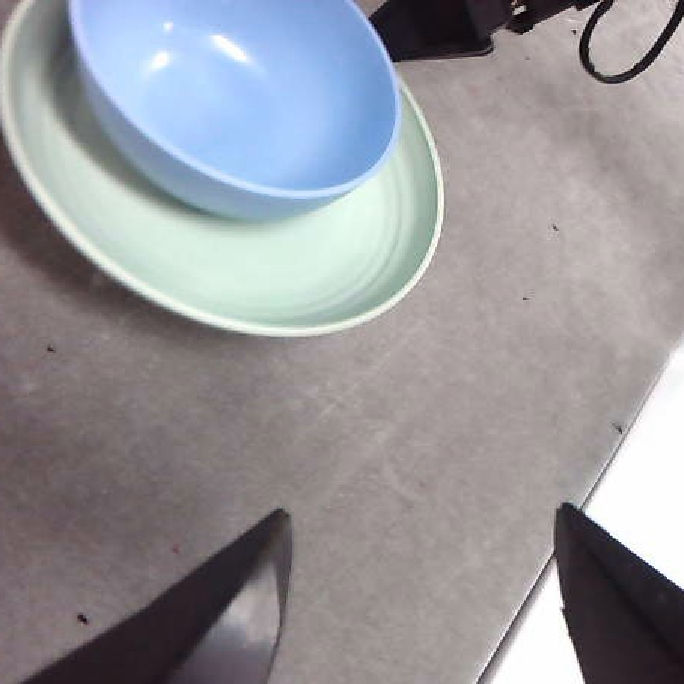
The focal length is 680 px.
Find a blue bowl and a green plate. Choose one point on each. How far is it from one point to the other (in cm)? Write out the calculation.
Blue bowl: pixel (255, 109), depth ~ 38.7 cm
Green plate: pixel (318, 271), depth ~ 38.2 cm
Offset in the image plane ~ 9.9 cm
Depth offset = 38.7 - 38.2 = 0.5 cm
Distance = sqrt(offset in the image plane**2 + depth offset**2) = sqrt(9.9**2 + 0.5**2) = 9.9 cm
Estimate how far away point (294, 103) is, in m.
0.394
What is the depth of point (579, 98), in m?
0.606
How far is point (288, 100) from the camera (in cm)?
39.4
